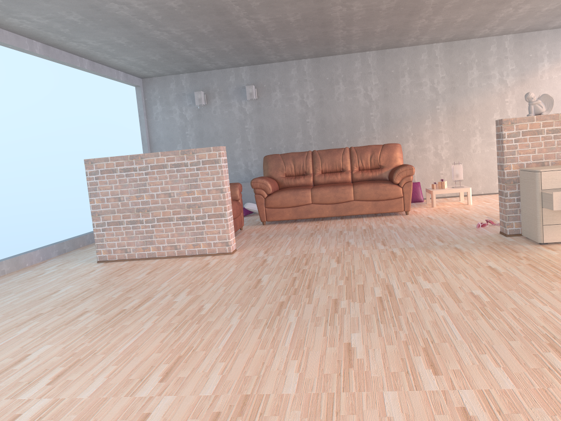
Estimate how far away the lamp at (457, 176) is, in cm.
704.2
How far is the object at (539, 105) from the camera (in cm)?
431.9
